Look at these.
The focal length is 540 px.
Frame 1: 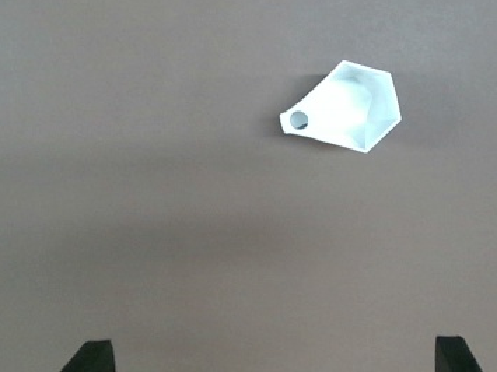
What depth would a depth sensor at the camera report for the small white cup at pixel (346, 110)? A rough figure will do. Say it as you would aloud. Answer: Fifty-three centimetres.
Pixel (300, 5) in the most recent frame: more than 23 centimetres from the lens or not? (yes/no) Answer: Yes.
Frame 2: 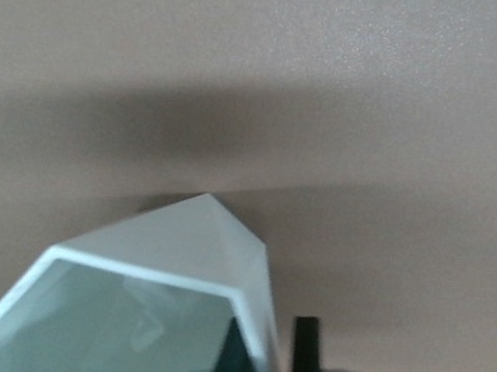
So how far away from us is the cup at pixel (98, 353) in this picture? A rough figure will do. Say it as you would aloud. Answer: Twenty centimetres.
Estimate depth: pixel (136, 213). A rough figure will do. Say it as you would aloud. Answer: Twenty-three centimetres.
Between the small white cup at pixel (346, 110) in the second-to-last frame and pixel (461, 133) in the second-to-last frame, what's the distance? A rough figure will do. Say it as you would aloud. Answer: Fourteen centimetres.
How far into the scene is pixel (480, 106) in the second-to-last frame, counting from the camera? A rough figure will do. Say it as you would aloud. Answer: Fifty-six centimetres.
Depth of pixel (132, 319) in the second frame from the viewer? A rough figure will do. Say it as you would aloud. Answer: Twenty-two centimetres.
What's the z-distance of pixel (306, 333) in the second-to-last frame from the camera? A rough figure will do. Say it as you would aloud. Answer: Sixty-four centimetres.
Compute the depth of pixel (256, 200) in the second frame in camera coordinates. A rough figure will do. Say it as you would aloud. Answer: Twenty-two centimetres.
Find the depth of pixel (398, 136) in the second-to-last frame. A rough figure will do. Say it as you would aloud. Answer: Fifty-eight centimetres.
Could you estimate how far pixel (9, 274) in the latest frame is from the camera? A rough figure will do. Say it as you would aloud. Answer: Twenty-four centimetres.
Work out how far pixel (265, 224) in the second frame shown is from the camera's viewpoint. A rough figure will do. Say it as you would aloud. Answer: Twenty-two centimetres.
